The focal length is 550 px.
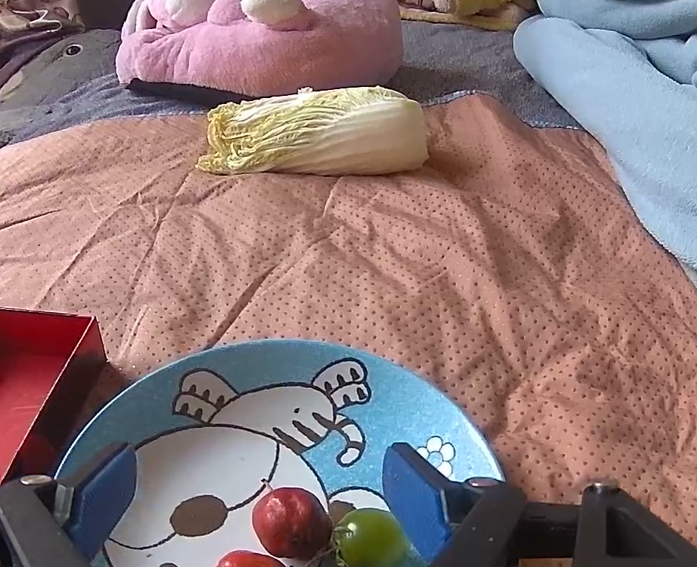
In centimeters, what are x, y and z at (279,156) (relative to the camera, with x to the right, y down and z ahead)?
(-5.8, -11.1, 47.4)

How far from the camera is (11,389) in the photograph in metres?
0.28

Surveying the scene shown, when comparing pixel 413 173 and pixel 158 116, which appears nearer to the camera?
pixel 413 173

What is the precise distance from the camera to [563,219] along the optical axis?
420mm

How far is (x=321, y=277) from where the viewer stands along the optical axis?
1.202ft

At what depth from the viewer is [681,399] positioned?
11.67 inches

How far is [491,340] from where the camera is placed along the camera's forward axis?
0.33 metres

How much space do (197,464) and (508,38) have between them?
1020 millimetres

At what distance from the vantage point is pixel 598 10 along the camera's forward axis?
2.167 ft

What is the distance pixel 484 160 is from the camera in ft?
1.58

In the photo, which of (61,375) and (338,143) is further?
(338,143)

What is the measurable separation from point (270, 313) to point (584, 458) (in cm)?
20.4

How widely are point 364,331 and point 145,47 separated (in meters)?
0.49

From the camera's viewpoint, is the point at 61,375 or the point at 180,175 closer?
the point at 61,375

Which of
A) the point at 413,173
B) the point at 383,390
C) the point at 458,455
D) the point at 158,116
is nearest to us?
the point at 458,455

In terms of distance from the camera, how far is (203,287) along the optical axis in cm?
36.3

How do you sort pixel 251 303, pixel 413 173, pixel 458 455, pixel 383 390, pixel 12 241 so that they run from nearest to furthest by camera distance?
pixel 458 455 → pixel 383 390 → pixel 251 303 → pixel 12 241 → pixel 413 173

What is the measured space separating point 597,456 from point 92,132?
22.11 inches

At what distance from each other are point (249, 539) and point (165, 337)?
0.14 meters

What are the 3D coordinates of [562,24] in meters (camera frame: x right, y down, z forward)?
(0.286, -0.333, 0.626)

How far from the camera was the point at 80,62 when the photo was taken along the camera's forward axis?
1.17 metres

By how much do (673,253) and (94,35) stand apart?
1423mm

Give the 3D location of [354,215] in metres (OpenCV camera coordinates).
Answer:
(0.005, -0.052, 0.428)
